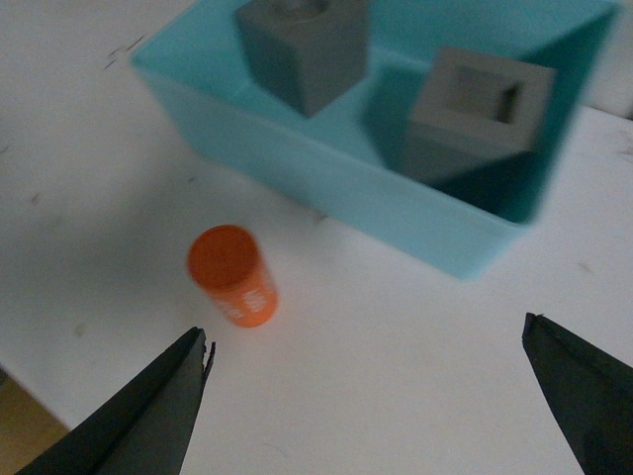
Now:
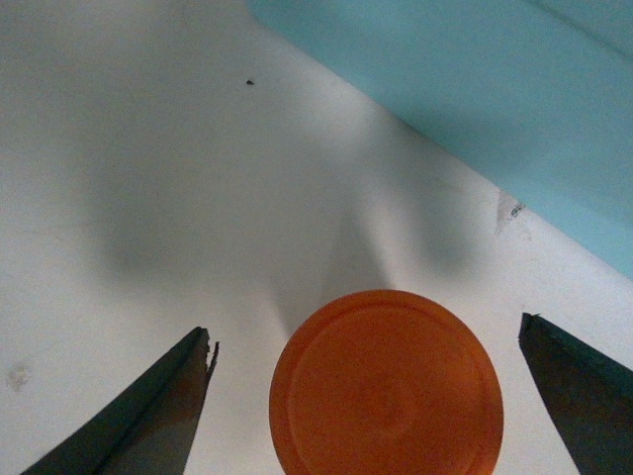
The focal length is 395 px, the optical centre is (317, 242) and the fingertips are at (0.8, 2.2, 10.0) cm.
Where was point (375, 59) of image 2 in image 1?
[246, 152]
